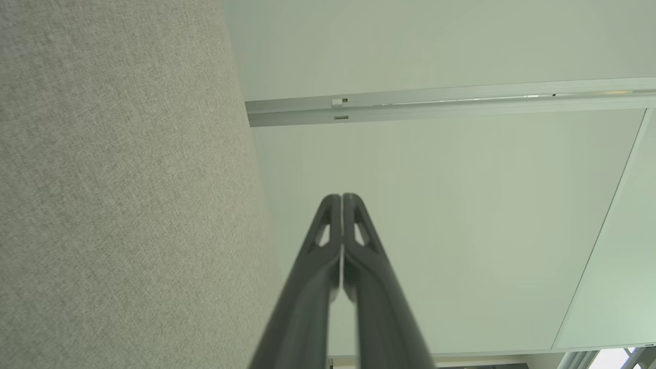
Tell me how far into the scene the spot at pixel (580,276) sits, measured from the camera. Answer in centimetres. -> About 101.9 cm
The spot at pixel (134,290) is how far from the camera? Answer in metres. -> About 0.208 m
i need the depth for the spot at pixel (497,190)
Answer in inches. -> About 34.4 in
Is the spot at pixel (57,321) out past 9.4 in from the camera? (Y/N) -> N
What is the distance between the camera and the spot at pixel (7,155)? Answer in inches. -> About 5.3 in
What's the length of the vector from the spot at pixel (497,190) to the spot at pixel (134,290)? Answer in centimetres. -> About 88.7 cm
